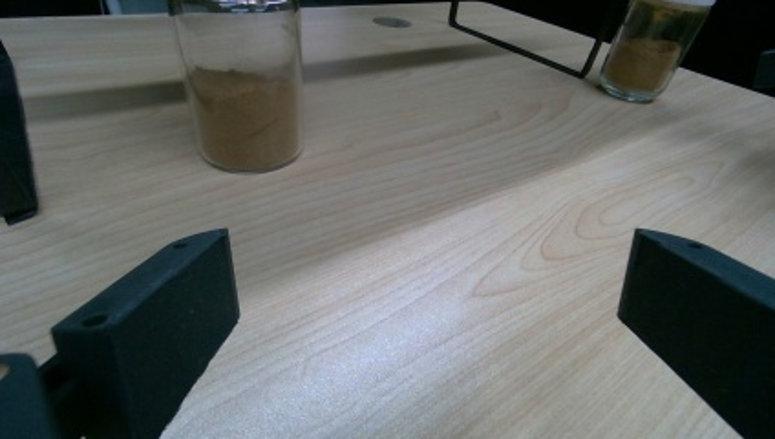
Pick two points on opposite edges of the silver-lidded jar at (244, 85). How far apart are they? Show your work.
Actual size ≈ 5.3 cm
Edge pixels: (185, 85), (300, 85)
Size in pixels = 300 − 185 = 115 px
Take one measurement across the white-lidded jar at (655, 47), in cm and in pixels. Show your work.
Actual size ≈ 5.4 cm
Edge pixels: (620, 30), (681, 60)
Size in pixels = √((681 − 620)² + (60 − 30)²) = 68 px
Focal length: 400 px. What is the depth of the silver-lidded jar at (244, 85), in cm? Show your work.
Distance = focal length × actual size / size in pixels = 400 × 5.3 / 115 = 18.4 cm
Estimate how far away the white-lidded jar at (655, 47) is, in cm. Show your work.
Distance = focal length × actual size / size in pixels = 400 × 5.4 / 68 = 31.8 cm
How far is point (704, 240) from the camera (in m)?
0.20
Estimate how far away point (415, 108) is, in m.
0.30
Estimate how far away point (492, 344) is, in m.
0.14
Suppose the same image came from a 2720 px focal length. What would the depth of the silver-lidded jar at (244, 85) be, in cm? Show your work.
Distance = focal length × actual size / size in pixels = 2720 × 5.3 / 115 = 125.4 cm
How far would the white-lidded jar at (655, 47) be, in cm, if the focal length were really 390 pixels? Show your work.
Distance = focal length × actual size / size in pixels = 390 × 5.4 / 68 = 31.0 cm
